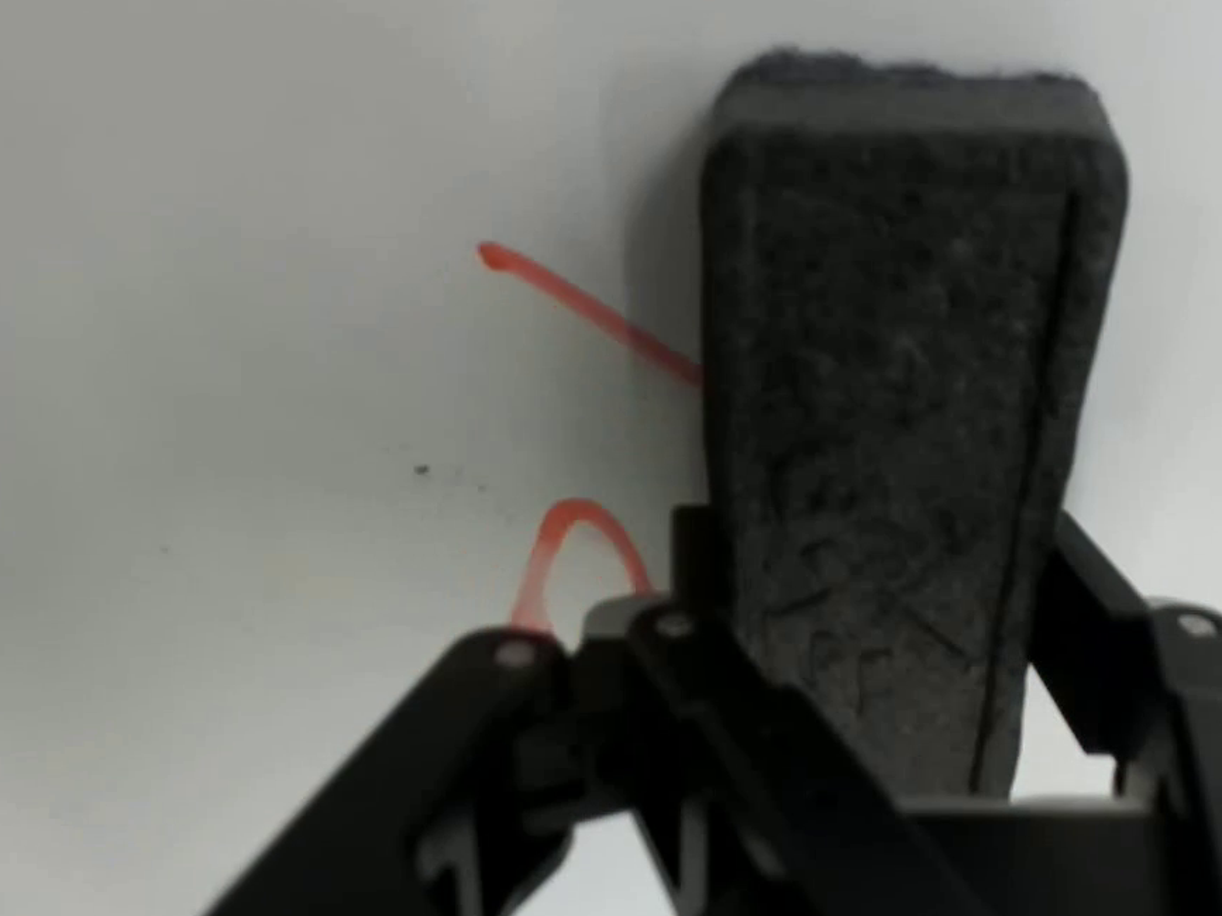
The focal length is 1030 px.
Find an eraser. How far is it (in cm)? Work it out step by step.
Position in the image: (901, 354)
Endpoints: (704, 411), (1074, 446)
Apparent size = √((1074 − 704)² + (446 − 411)²) = 372 px
Real size ≈ 4.9 cm
Distance = focal length × real size / apparent size = 1030 × 4.9 / 372 = 13.6 cm
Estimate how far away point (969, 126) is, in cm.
12.0
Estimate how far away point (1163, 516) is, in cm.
18.3
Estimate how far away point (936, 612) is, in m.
0.148
